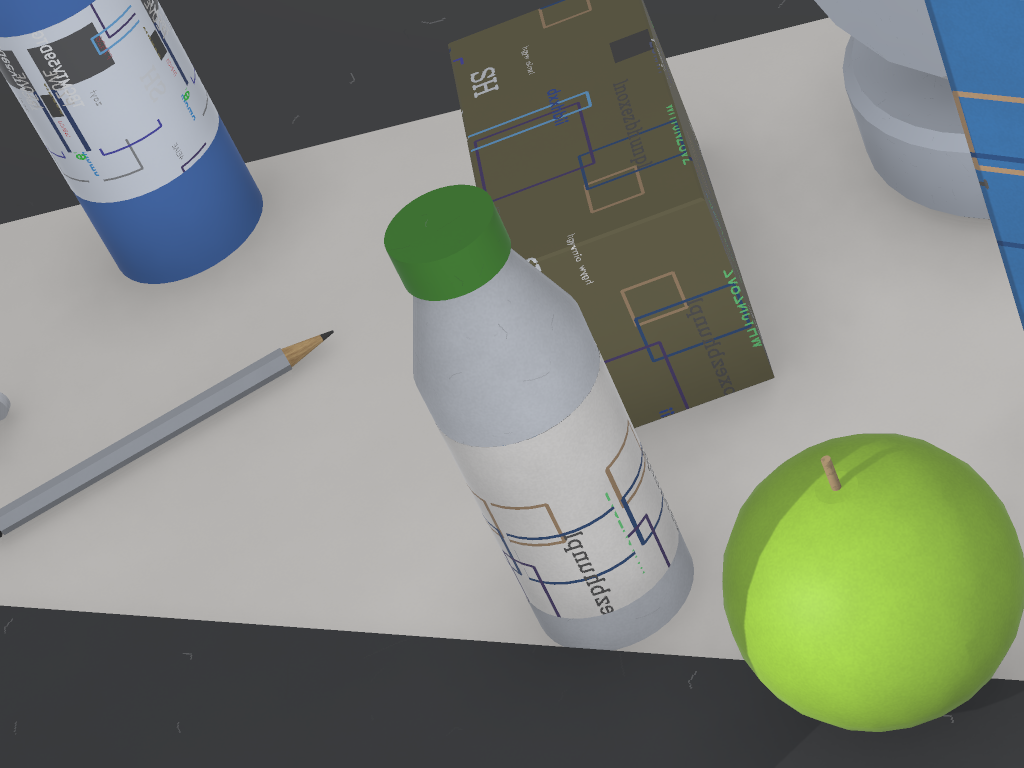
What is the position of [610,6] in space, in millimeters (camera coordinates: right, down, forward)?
(32, -122, 821)

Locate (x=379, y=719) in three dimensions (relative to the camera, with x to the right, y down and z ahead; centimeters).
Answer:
(-3.8, 9.6, 72.8)

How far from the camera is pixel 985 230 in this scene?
2.601 ft

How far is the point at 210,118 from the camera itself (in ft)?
2.99

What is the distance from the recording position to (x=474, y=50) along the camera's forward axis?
0.83 metres

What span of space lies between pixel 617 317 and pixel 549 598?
94 mm

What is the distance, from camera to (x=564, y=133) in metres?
0.78

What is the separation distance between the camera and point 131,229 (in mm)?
914

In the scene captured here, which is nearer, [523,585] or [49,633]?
[523,585]

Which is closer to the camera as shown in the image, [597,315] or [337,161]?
[597,315]

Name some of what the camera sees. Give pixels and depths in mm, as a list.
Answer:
- bottle [536,427]: 663 mm

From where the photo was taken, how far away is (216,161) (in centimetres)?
91.5

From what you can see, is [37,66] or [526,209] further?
[37,66]

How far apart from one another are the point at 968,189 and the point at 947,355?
5.9 centimetres

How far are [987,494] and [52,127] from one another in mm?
394

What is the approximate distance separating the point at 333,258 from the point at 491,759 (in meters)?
0.26

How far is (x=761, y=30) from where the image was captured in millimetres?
1094

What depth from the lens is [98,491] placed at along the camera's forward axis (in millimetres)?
855
